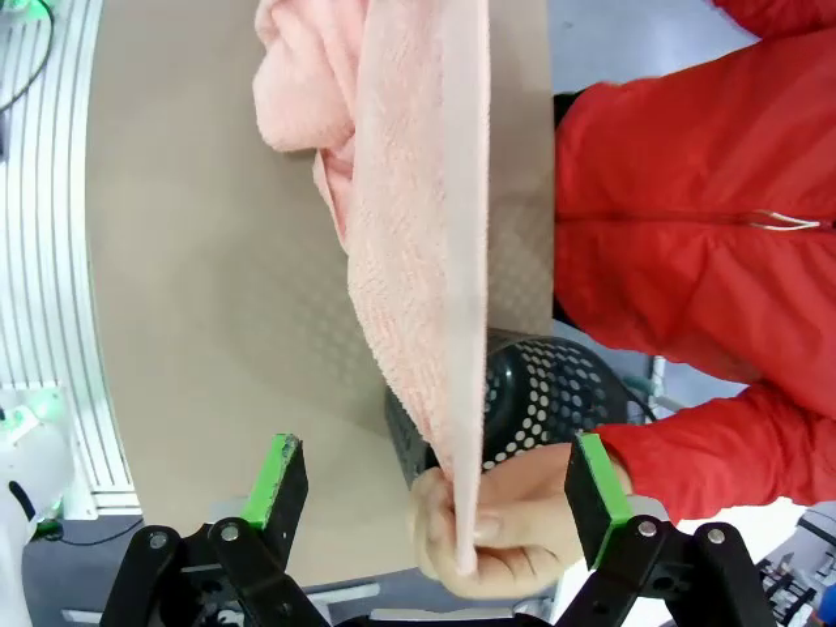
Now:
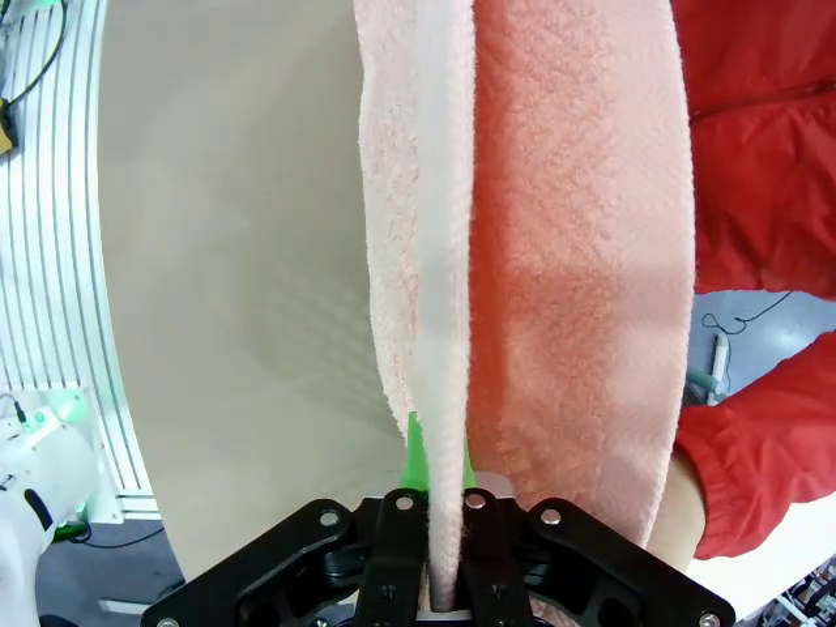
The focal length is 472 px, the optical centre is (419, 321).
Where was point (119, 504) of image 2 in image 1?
[93, 501]
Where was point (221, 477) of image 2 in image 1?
[197, 466]
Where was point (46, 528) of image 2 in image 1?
[30, 519]
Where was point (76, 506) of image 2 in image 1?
[52, 503]
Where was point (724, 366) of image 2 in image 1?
[662, 375]
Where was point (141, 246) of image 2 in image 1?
[129, 251]
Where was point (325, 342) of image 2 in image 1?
[294, 341]
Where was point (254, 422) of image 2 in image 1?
[228, 414]
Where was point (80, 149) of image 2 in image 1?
[63, 159]
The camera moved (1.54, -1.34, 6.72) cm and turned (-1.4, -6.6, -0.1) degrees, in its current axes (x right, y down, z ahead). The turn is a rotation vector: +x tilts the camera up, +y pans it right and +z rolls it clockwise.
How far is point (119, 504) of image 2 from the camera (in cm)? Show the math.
In image 1: (93, 501)
Lens distortion: too large to triangulate
Depth: about 62.8 cm
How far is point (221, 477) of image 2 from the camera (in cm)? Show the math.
In image 1: (197, 466)
Lens distortion: too large to triangulate
Depth: about 50.7 cm
